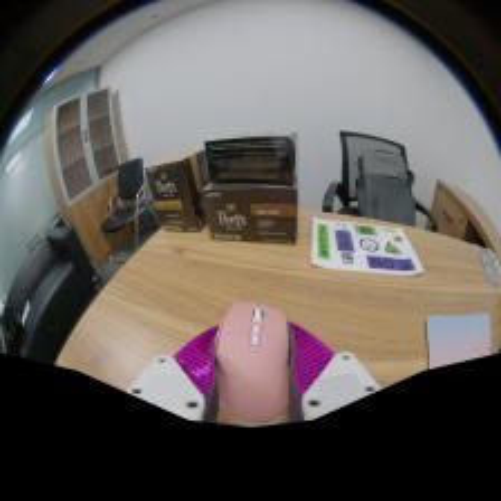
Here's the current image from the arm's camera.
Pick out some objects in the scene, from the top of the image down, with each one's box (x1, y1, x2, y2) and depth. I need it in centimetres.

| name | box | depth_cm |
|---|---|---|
| black office chair | [322, 132, 438, 233] | 84.9 |
| black backpack | [356, 150, 416, 226] | 74.7 |
| brown coffee box | [145, 152, 208, 233] | 32.2 |
| black office chair | [101, 159, 145, 262] | 160.2 |
| brown coffee box | [201, 183, 297, 244] | 30.8 |
| sticker sheet | [311, 217, 423, 275] | 30.8 |

